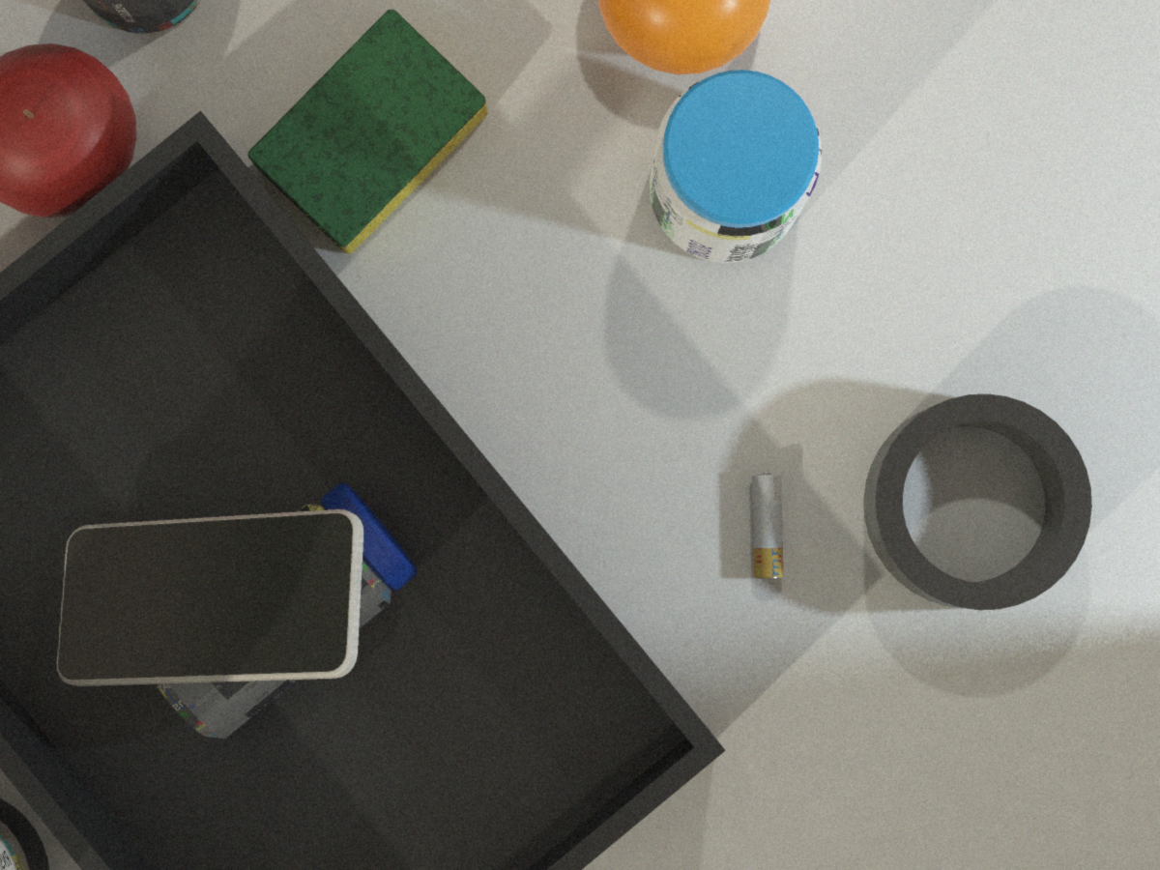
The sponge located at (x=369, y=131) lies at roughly 115.4cm from the camera.
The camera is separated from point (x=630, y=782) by 116.8cm.
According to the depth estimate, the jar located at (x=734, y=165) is 106.5cm from the camera.
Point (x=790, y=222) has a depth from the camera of 111.3cm.
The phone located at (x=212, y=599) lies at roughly 109.9cm from the camera.
